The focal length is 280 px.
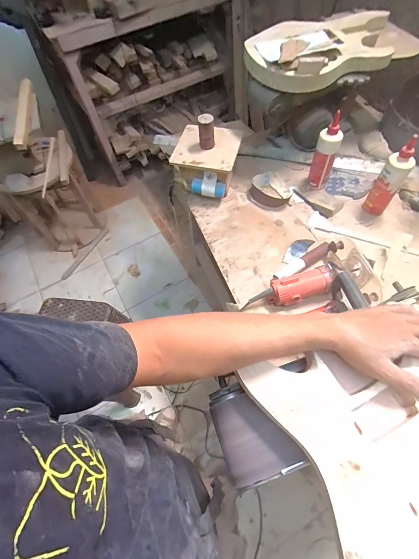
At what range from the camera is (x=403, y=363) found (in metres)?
0.374

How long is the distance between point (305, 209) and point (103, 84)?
4.050 feet

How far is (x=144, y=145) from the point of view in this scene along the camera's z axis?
1743 mm

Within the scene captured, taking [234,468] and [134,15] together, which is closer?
[234,468]

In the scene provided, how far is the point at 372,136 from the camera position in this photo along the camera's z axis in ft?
3.379

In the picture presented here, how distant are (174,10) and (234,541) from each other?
1991mm

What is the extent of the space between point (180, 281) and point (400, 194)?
1.115 meters

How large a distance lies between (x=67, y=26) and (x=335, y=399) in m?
1.591

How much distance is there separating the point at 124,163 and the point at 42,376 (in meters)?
1.794

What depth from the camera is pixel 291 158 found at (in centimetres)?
102.5

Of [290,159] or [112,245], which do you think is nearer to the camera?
[290,159]

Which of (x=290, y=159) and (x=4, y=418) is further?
(x=290, y=159)

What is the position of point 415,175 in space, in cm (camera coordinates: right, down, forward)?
(68.0, -34.3, 93.2)

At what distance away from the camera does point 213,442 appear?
3.955 feet

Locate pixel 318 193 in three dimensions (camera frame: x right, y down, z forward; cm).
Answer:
(36.8, -29.0, 95.8)

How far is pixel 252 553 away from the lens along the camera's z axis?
102.5cm

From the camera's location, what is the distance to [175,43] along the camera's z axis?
156.7 centimetres

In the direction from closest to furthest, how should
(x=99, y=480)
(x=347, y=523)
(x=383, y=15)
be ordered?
(x=99, y=480)
(x=347, y=523)
(x=383, y=15)

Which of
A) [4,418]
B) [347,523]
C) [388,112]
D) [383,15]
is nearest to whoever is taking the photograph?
[4,418]

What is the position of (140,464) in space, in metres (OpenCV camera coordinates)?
(-0.082, 0.222, 0.340)

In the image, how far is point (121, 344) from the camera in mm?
285

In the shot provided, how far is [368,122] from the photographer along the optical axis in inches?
42.58

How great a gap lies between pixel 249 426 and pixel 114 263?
1.447 meters
